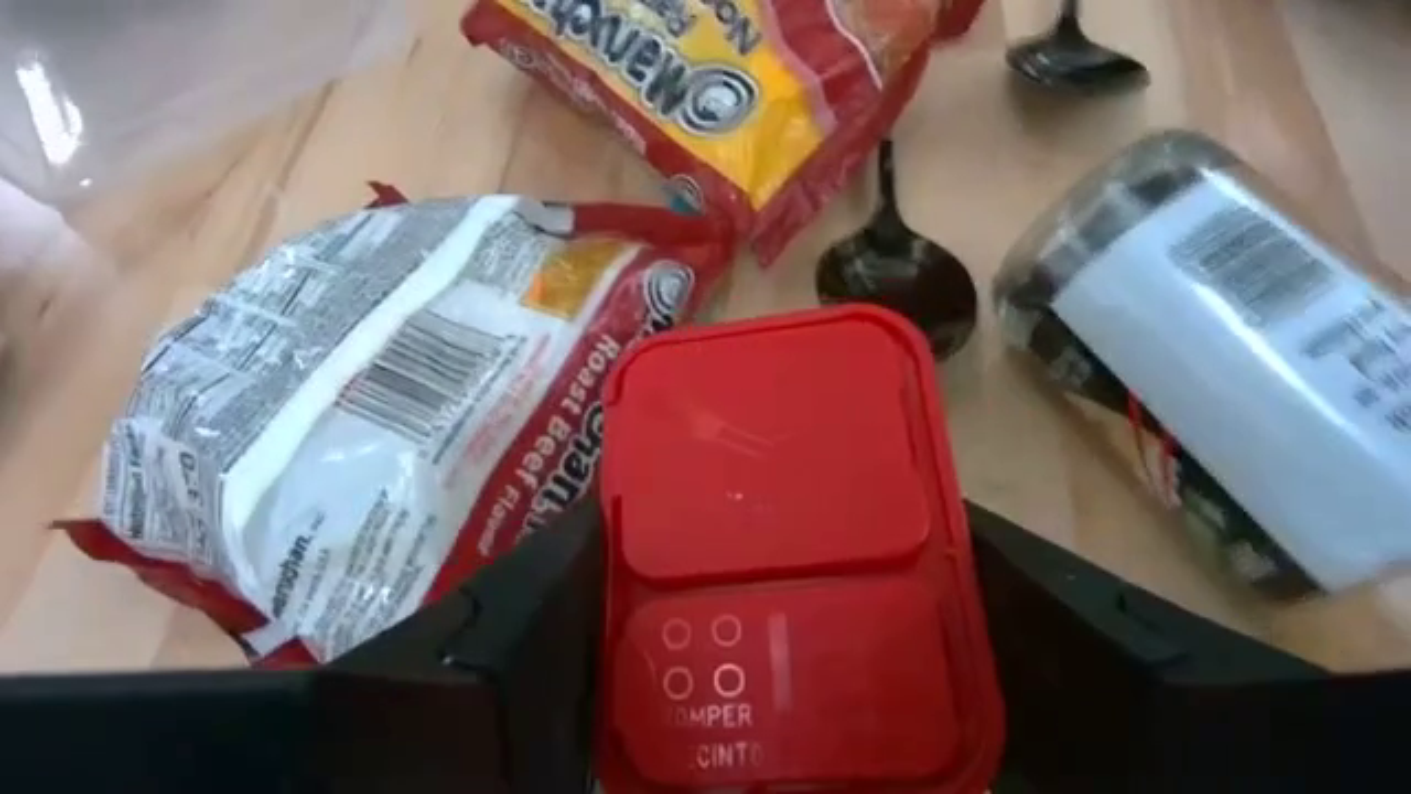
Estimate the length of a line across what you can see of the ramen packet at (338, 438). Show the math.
Physical size ≈ 14.4 cm
Edges: (142, 579), (658, 210)
Size in pixels = sqrt((658 - 142)^2 + (579 - 210)^2) = 634 px
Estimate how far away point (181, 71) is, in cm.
27.7
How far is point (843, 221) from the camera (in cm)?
21.4
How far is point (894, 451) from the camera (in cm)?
8.8
